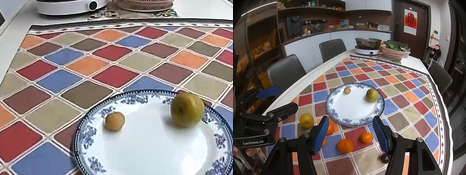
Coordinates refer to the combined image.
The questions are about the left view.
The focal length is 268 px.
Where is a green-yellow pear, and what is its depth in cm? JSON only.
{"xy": [187, 110], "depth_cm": 35.9}
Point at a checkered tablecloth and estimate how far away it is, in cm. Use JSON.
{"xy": [165, 59], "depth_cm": 55.6}
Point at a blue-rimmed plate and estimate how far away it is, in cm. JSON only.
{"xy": [151, 160], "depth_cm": 33.5}
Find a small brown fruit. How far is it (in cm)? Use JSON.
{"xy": [115, 121], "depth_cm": 37.0}
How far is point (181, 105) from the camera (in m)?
0.36
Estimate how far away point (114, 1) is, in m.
0.95
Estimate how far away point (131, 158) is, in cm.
33.8
